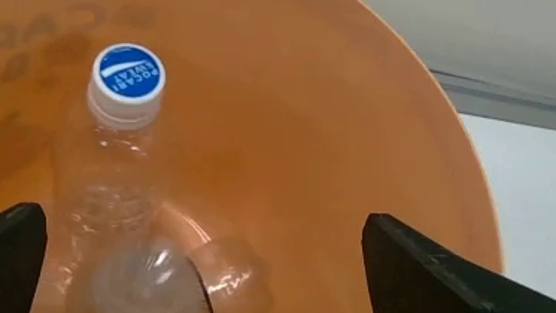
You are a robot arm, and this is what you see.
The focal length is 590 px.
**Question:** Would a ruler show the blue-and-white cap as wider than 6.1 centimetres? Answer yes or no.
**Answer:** No

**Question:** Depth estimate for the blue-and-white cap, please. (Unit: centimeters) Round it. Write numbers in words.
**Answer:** Twenty-three centimetres

